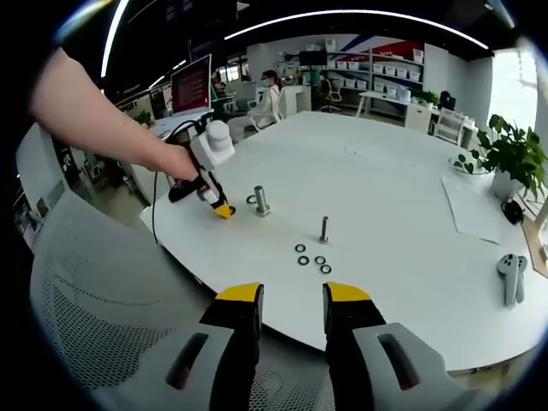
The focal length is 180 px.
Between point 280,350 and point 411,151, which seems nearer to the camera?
point 280,350

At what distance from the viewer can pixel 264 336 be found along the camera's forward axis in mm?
204

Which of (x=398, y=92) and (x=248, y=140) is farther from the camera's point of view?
(x=398, y=92)

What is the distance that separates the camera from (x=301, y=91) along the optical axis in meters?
3.75

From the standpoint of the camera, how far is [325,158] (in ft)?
1.89

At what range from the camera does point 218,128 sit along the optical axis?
0.28 m

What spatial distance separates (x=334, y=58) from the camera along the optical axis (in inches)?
168.68

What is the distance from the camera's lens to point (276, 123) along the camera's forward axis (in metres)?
0.96

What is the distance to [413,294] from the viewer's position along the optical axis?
0.21m

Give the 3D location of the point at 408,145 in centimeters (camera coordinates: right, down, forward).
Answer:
(56.7, -27.0, 65.5)

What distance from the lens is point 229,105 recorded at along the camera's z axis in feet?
10.47

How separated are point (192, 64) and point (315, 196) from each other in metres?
0.80

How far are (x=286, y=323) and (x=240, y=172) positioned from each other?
45.4cm

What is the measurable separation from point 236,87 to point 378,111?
154.35 inches

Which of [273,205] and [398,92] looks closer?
[273,205]

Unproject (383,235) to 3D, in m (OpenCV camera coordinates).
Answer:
(0.194, 0.062, 0.317)

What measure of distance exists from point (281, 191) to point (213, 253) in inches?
8.85
